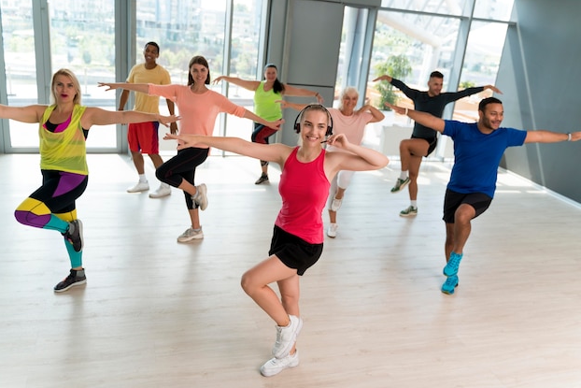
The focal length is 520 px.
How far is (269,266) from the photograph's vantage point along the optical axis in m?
2.78

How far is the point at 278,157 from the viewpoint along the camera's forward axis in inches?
115

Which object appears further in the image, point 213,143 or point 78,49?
point 78,49

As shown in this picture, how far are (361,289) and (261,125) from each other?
3.10 meters

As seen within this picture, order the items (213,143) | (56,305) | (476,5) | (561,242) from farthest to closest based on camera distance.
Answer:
(476,5) → (561,242) → (56,305) → (213,143)

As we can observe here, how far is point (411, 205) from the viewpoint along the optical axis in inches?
245

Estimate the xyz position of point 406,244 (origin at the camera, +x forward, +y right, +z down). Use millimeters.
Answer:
(5351, 1186, 514)

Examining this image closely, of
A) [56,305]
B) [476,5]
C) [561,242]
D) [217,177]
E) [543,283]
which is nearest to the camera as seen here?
[56,305]

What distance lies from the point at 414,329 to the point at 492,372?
23.7 inches

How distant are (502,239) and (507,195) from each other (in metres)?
2.00

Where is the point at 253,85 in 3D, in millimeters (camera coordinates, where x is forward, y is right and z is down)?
(6685, -470, -1380)

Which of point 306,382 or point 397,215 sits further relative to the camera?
point 397,215

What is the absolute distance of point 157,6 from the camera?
710cm

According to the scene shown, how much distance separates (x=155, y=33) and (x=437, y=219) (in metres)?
4.50

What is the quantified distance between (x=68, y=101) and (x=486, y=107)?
3.00 m

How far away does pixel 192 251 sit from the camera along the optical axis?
4.64 metres

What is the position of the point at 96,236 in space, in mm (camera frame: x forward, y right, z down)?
(4754, -1756, 381)

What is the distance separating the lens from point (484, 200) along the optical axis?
13.6 ft

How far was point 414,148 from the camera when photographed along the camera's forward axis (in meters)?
5.97

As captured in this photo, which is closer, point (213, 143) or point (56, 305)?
point (213, 143)

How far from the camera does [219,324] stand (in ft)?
11.7

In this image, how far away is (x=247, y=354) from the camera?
10.7ft

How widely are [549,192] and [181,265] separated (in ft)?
19.7
